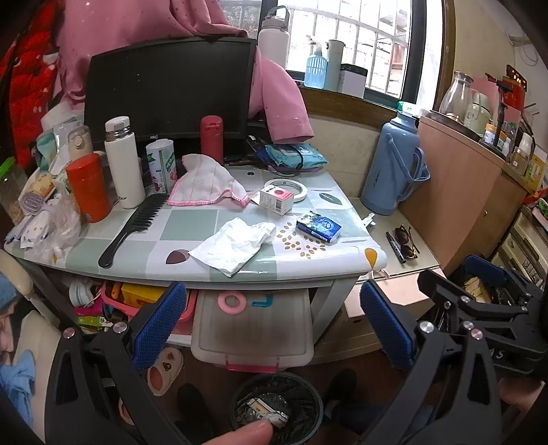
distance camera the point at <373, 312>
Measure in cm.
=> 9.1 cm or so.
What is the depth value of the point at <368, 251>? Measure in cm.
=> Looks like 33.9 cm.
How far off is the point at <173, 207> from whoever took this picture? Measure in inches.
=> Looks like 16.5 in.
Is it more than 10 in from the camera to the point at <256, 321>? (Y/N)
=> Y
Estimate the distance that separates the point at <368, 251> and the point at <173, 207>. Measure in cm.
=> Somewhere around 39.6 cm.
